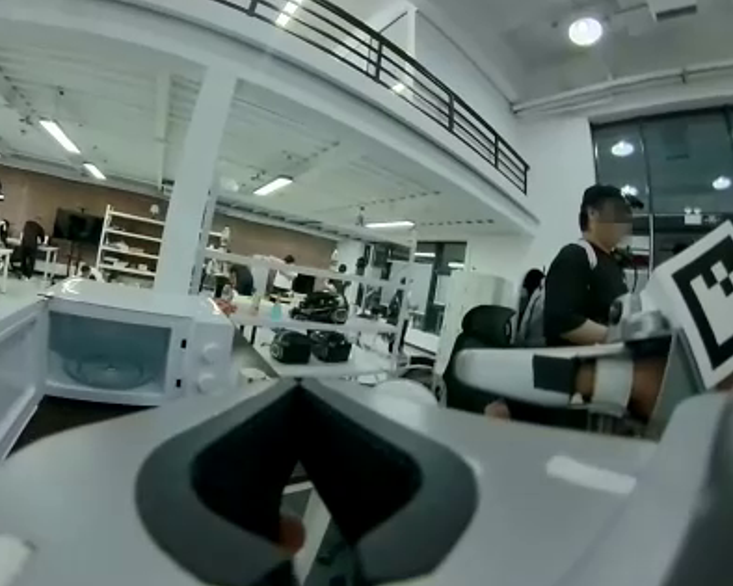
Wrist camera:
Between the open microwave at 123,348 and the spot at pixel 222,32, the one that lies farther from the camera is the spot at pixel 222,32.
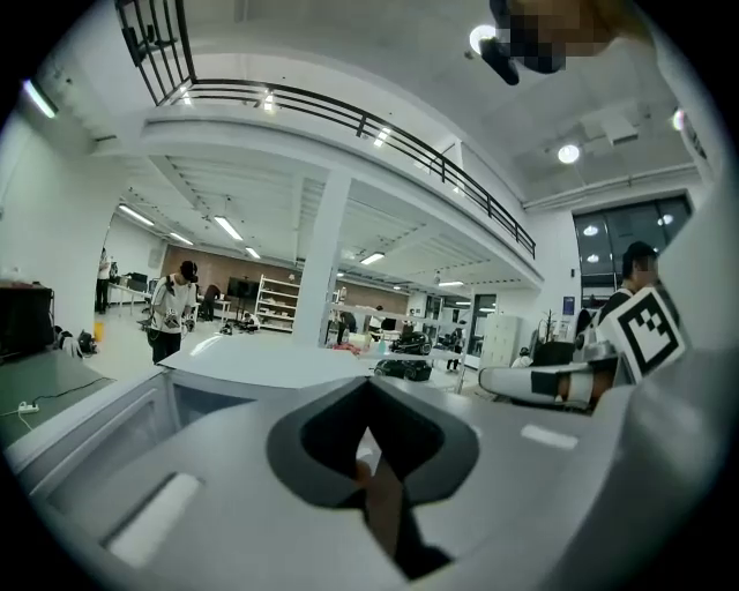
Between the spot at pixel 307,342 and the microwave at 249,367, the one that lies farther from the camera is the spot at pixel 307,342.
